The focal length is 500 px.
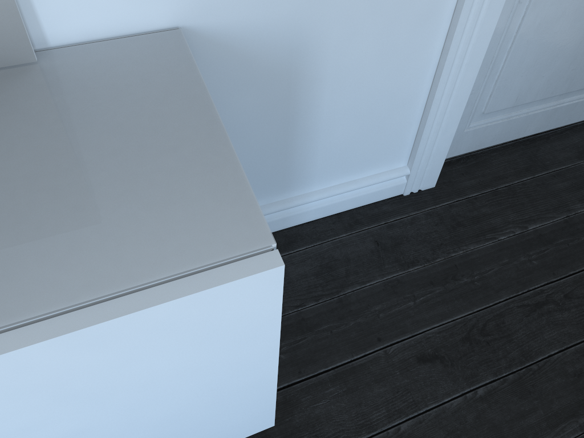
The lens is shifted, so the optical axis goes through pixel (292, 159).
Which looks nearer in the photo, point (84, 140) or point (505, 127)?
point (505, 127)

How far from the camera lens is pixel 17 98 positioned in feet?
28.8

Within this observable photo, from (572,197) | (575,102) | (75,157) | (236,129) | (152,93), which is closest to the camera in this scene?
(236,129)

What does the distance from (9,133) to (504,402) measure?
365 inches

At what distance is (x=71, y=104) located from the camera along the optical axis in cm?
931

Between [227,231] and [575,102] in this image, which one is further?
[227,231]

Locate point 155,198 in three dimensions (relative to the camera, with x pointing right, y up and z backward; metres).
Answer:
(-2.71, -0.79, -9.96)

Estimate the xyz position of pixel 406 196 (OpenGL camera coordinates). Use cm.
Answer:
(38, -12, -165)

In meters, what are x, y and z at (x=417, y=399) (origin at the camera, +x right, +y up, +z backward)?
(0.30, -0.58, -1.20)

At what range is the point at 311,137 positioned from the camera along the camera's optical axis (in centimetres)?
132

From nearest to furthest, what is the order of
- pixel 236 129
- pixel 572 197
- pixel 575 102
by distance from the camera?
1. pixel 236 129
2. pixel 572 197
3. pixel 575 102

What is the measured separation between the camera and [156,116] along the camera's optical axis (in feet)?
33.2

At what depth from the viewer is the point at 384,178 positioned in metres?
1.55

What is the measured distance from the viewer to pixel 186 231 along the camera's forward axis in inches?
396

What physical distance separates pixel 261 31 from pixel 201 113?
9.63 m

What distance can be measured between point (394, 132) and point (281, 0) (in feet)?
1.93

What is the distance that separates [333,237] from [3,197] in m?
8.67

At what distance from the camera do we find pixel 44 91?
904 cm

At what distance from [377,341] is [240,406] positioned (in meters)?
0.52

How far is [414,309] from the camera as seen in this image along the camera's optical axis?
1.37 metres

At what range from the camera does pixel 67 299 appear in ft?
28.9

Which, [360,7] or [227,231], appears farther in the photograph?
[227,231]

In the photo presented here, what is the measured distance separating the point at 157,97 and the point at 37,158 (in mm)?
2476
